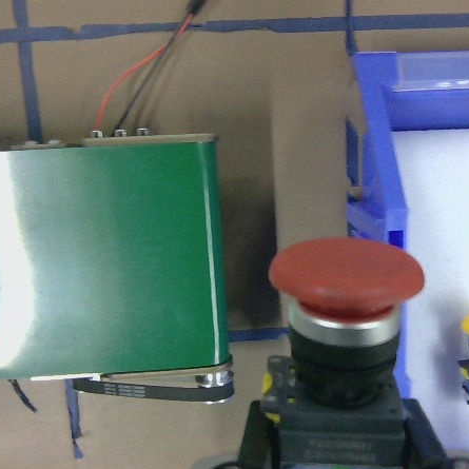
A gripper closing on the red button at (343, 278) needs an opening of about 4.3 cm.
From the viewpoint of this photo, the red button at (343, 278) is 13.2 cm away.
